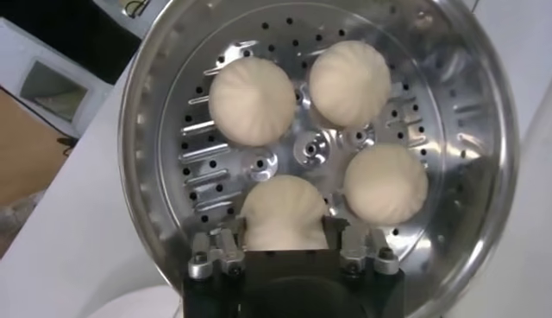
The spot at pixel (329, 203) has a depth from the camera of 27.3 centimetres.
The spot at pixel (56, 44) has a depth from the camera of 72.0 centimetres.
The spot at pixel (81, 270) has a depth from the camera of 38.0 centimetres.
